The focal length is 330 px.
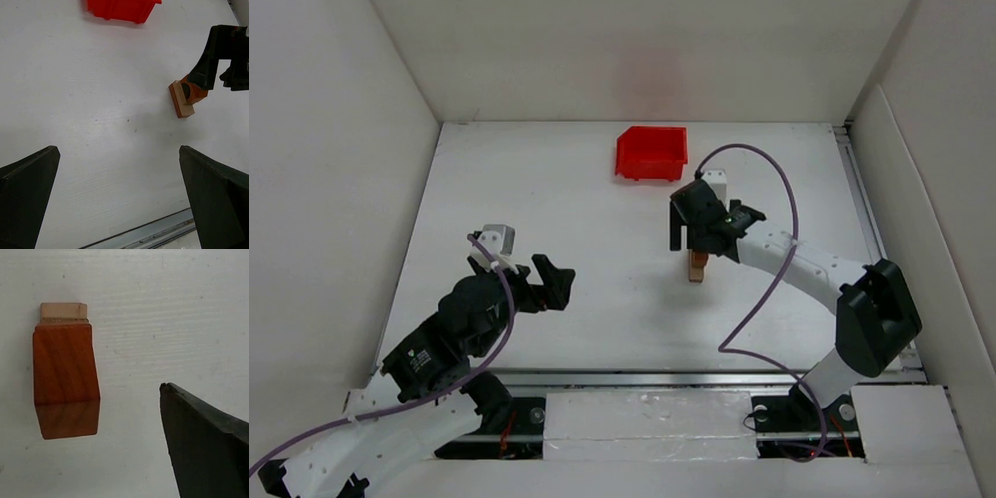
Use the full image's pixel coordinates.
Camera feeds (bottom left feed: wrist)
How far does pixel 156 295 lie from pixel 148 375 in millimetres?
60

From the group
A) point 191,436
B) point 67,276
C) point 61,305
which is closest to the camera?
point 191,436

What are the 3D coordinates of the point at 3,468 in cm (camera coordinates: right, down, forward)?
(-9.4, 7.4, 25.2)

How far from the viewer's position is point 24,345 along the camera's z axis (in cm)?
23.5

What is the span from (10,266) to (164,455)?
0.618 ft

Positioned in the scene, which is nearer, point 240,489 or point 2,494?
point 240,489

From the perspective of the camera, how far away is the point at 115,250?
0.23 meters

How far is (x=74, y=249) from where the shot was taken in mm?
228

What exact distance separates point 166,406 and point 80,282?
0.421 ft

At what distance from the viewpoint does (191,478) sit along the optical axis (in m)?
0.12

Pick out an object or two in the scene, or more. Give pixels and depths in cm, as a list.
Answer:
- wood block tower [65, 383]: 16.5 cm

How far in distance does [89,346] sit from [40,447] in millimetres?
122

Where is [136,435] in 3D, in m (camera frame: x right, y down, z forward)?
(0.008, 0.048, 0.269)

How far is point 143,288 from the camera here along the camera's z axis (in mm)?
245

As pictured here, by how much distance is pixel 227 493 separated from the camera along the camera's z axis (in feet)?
0.30

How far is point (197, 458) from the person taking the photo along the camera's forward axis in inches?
4.33

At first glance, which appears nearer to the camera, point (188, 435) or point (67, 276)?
point (188, 435)

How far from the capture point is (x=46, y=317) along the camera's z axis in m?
0.20
